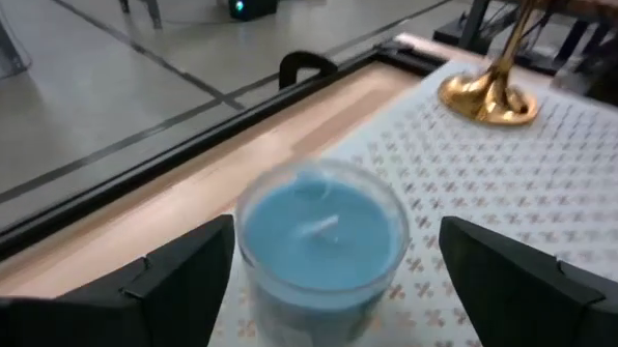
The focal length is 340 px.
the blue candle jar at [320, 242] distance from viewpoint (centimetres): 10.0
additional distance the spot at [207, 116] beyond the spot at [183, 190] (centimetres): 167.0
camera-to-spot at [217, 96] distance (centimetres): 223.0
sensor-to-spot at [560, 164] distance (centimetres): 19.5
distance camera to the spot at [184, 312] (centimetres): 7.3
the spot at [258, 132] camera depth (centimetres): 46.9
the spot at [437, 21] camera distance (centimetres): 364.1
